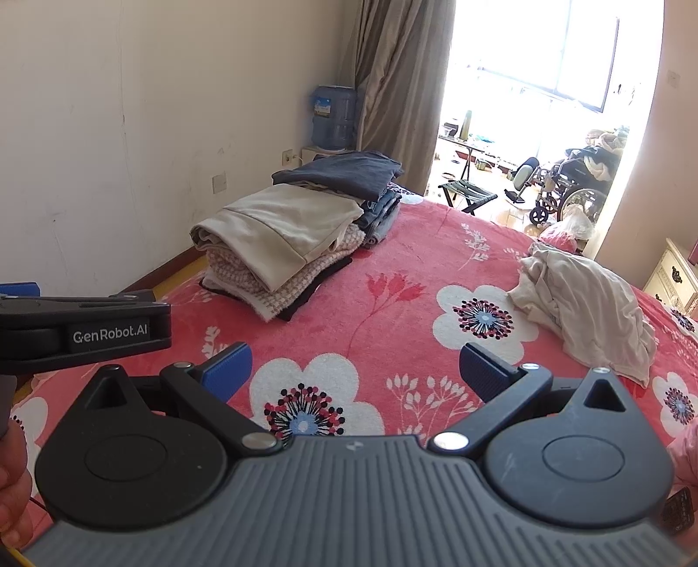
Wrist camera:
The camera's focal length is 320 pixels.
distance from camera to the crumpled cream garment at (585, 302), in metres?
About 0.587 metres
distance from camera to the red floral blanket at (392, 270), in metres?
About 0.739 metres
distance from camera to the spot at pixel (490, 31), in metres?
About 2.297 metres
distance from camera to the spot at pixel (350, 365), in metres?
About 0.512 metres
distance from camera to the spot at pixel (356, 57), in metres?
About 1.654 metres
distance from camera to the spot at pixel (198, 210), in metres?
About 1.378 metres
